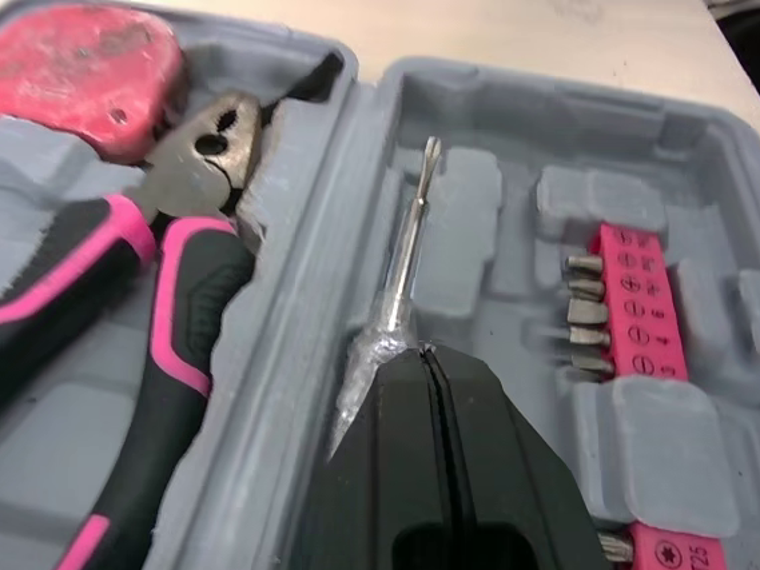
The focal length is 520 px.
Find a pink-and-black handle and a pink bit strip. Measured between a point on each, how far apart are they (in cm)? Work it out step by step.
Pink-and-black handle: at (98, 243), depth ≈ 11.5 cm
Pink bit strip: at (124, 223), depth ≈ 11.9 cm
Offset in the image plane ≈ 0.7 cm
Depth offset = 11.9 - 11.5 = 0.4 cm
Straight-line distance = sqrt(offset in the image plane^2 + depth offset^2) = sqrt(0.7^2 + 0.4^2) = 0.8 cm
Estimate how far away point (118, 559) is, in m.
0.083
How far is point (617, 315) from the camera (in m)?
0.119
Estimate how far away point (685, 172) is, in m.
0.167
